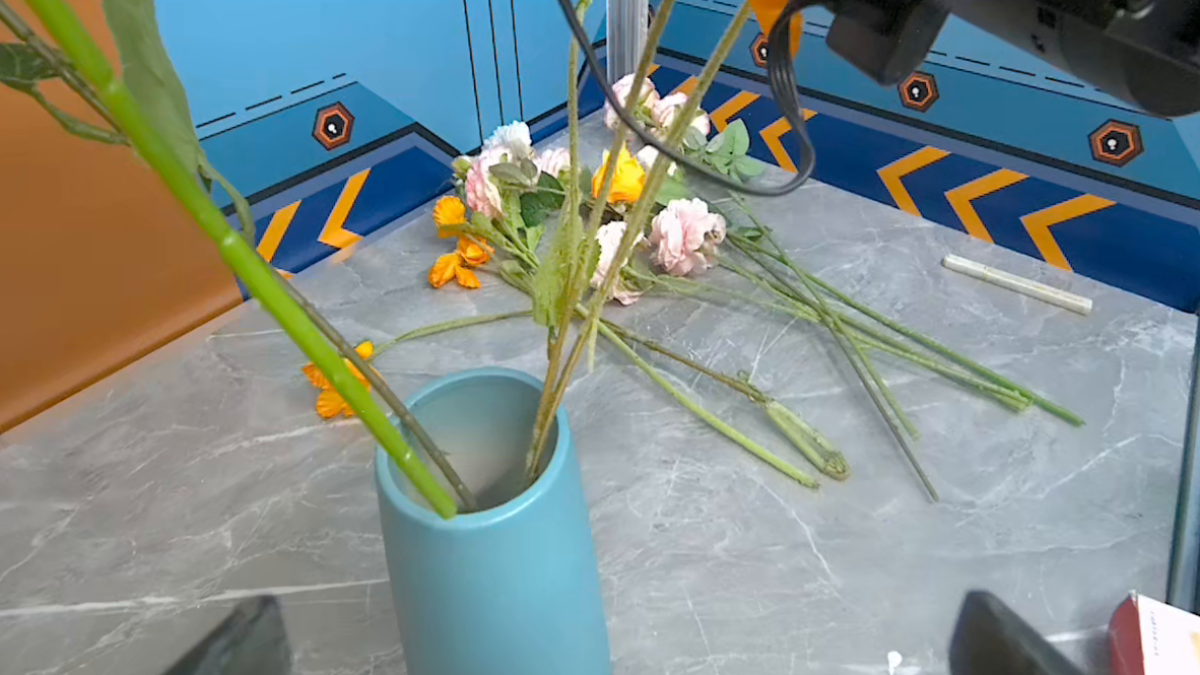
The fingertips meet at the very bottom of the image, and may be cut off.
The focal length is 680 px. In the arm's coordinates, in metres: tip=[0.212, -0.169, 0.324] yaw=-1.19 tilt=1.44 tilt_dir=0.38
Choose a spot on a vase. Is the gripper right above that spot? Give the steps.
Vase: at (493, 574)
Going straight down, the gripper lands: below the picture
Error right in the picture: about -0.039 m
Error up in the picture: about 0.085 m
Picture right, in the arm's axes = (cos(yaw), sin(yaw)) = (cos(-1.19), sin(-1.19)) = (0.372, -0.928)
Picture up, in the arm's axes = (-sin(yaw), cos(yaw)) = (0.928, 0.372)
Move = error right * picture right + error up * picture up = -0.039 * (0.372, -0.928) + 0.085 * (0.928, 0.372) = (0.064, 0.068) m
Goal = tip + move = (0.212, -0.169) + (0.064, 0.068) = (0.276, -0.101) m
Length of the move = sqrt(0.064^2 + 0.068^2) = 0.093 m
Lined up (within 0.02 m)? 0.093 >= 0.02, so no
